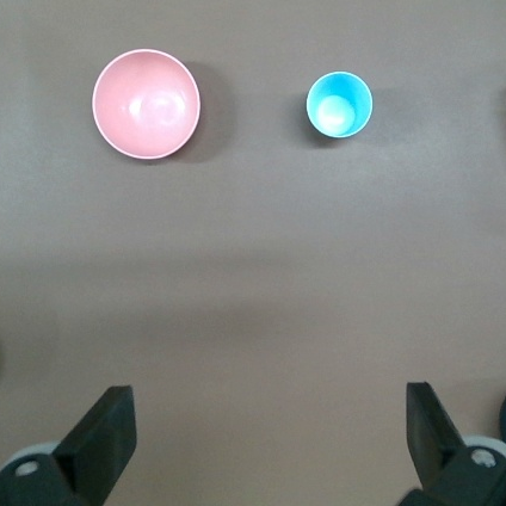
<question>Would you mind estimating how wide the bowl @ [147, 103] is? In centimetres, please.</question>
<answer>13.3</answer>
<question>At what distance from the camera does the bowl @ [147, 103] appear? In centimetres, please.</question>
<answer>60.9</answer>
